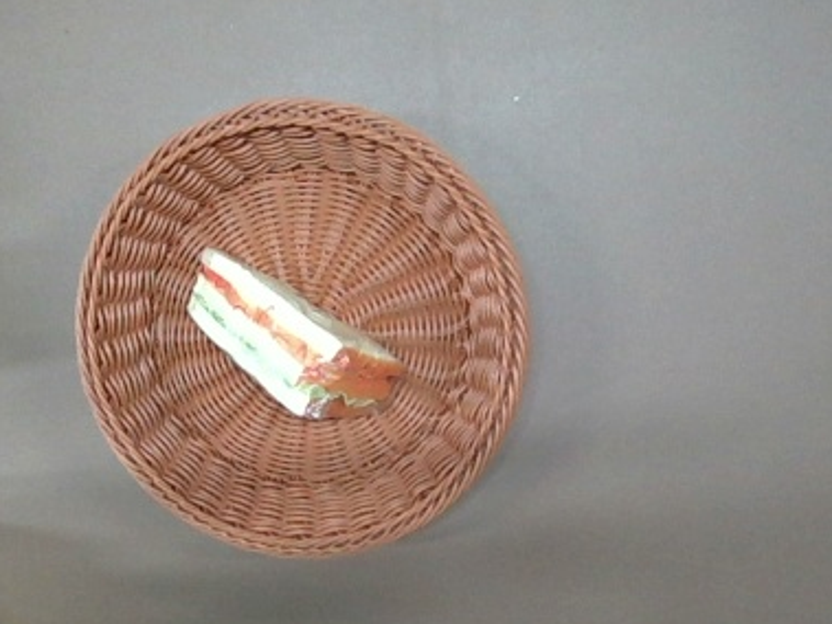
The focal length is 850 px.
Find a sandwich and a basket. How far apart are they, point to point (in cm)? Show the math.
Sandwich: at (290, 335), depth ≈ 49.4 cm
Basket: at (165, 464), depth ≈ 58.3 cm
Gap in the image plane ≈ 12.4 cm
Depth gap = 58.3 - 49.4 = 8.9 cm
Distance = √(gap in the image plane² + depth gap²) = √(12.4² + 8.9²) = 15.3 cm
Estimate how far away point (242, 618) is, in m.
0.65
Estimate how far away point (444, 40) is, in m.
0.56
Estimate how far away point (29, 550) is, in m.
0.64
